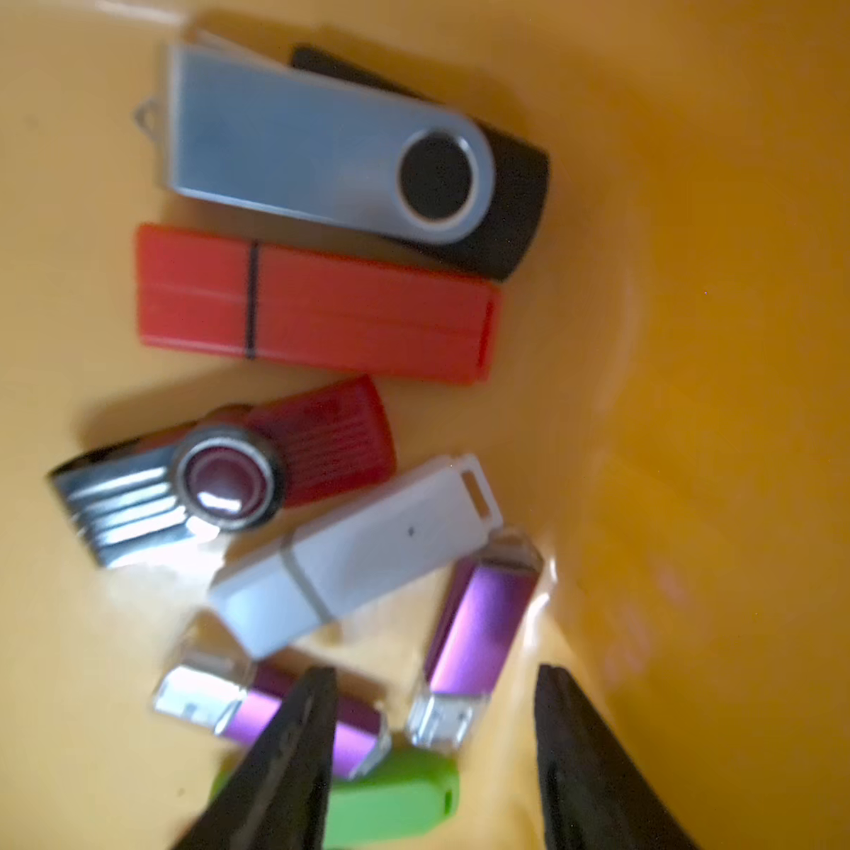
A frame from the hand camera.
Camera distance of the purple drive at <252, 707>?
Answer:
About 9.8 centimetres.
how much up/down does the arm need to go, in the gripper's own frame, to face the green drive at <390, 798> straight on
Answer:
Down: 3.7 centimetres.
Does the purple drive at <252, 707> appear on the left or right relative to the tool tip?
Answer:
Left.
Work out how far left or right the green drive at <390, 798> is from the claw.
Answer:
Left: 0.8 centimetres.
